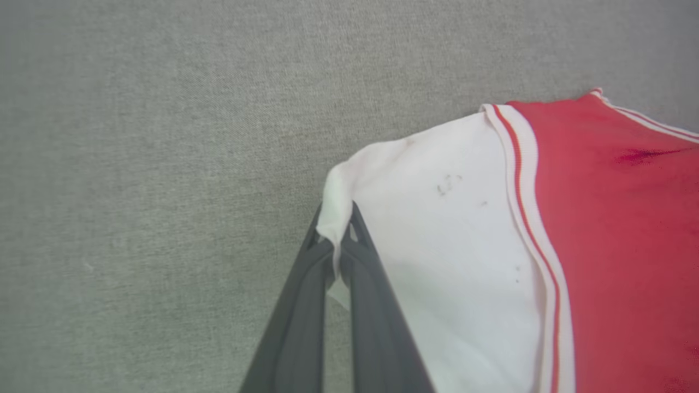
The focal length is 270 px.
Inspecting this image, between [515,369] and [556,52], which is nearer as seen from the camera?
[515,369]

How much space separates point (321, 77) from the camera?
15.6cm

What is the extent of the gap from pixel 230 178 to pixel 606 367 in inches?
9.77

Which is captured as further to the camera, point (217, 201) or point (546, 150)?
point (546, 150)

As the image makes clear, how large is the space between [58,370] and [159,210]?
94 mm

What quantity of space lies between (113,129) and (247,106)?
73 mm

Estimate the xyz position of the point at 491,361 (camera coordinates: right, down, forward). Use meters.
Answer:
(0.080, 0.096, 0.144)

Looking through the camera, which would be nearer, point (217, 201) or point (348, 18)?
point (217, 201)

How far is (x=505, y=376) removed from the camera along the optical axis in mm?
143

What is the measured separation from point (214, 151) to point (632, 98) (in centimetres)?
27.6

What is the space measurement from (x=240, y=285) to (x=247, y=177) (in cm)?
5.5

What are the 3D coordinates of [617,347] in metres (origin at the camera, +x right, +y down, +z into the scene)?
(0.167, 0.098, 0.153)

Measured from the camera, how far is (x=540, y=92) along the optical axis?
16.8 centimetres

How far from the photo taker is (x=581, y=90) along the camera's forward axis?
0.17 metres

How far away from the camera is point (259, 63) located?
0.15 meters

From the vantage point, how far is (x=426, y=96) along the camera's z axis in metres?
0.16

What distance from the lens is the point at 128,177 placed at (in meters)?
0.14

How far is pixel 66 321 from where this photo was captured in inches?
4.97

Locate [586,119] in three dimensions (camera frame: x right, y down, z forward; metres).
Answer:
(0.156, -0.045, 0.168)

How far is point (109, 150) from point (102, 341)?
98 millimetres

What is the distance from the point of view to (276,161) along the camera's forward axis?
145 mm
